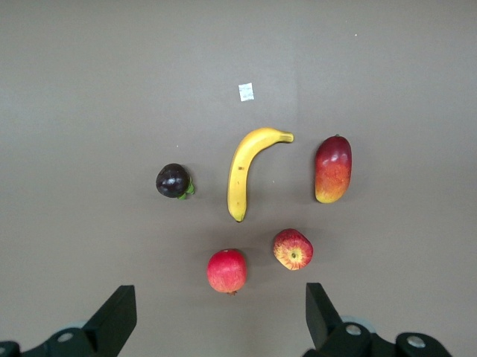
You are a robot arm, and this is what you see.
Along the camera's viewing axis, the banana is 50.8 centimetres out.
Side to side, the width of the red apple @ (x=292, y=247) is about 7.3 centimetres.
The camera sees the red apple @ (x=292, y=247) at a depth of 51.2 centimetres.
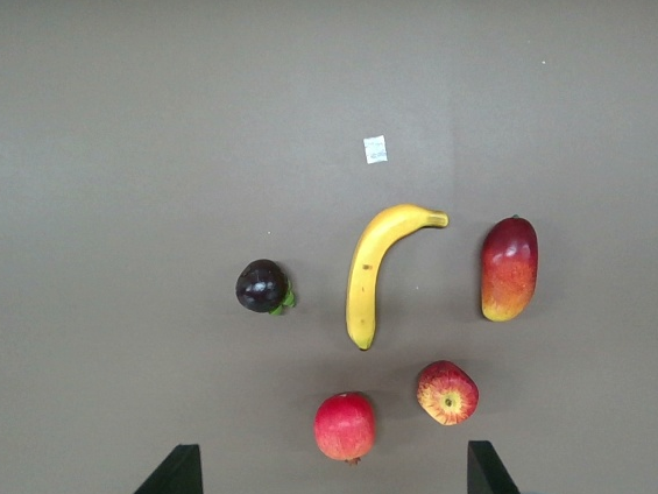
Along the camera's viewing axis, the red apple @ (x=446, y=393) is 51.7 centimetres out.
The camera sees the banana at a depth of 51.5 centimetres.
